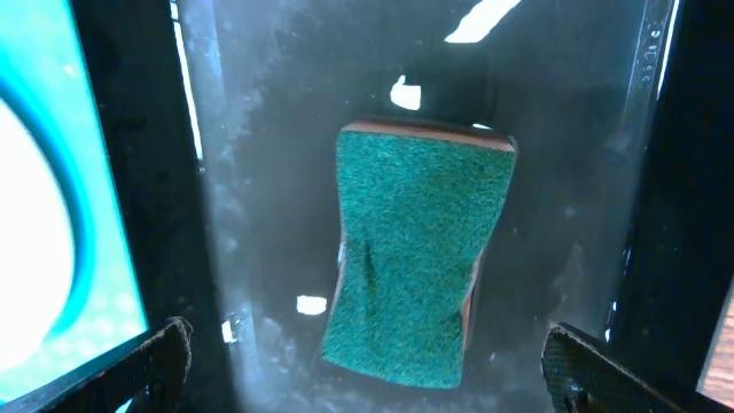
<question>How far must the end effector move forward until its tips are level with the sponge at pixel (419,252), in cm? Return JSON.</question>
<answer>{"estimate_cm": 3.4}</answer>
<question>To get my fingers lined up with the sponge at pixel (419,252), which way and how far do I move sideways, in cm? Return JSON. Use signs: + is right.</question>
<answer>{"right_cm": 1.8}</answer>
